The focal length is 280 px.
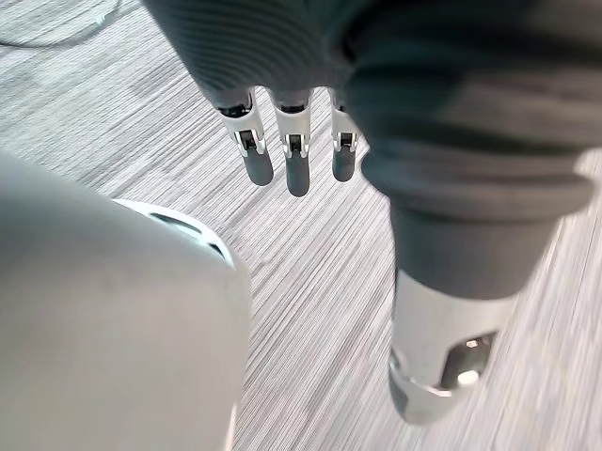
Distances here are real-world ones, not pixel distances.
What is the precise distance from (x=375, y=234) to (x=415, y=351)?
0.71 meters

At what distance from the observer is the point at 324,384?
0.62 metres

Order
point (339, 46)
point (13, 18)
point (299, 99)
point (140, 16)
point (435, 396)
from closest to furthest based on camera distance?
point (339, 46) < point (435, 396) < point (299, 99) < point (13, 18) < point (140, 16)

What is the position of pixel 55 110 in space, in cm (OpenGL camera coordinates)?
(-40.1, 19.3, -44.5)

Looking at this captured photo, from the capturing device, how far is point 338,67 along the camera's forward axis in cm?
4.8

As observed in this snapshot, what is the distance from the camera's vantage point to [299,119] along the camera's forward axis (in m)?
0.15

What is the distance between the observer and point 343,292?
678 millimetres

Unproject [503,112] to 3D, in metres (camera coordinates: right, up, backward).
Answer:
(0.026, 0.016, -0.038)

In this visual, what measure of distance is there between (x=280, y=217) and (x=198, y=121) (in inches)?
9.67

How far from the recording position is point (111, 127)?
0.48m

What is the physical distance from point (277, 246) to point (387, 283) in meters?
0.33

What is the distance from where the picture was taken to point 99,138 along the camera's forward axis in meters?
0.47

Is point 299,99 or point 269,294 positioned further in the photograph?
point 269,294

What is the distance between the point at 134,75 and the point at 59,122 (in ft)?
0.48

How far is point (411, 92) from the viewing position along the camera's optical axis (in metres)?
0.04

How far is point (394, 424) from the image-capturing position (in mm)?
710

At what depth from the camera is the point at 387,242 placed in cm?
77.0

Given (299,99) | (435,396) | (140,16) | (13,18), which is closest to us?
(435,396)

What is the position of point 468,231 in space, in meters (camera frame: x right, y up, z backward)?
(0.026, 0.000, -0.047)

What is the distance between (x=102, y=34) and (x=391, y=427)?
3.347 ft

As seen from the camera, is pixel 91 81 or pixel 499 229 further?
pixel 91 81

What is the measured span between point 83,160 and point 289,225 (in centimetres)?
37.3

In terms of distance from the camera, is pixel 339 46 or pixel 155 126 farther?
pixel 155 126
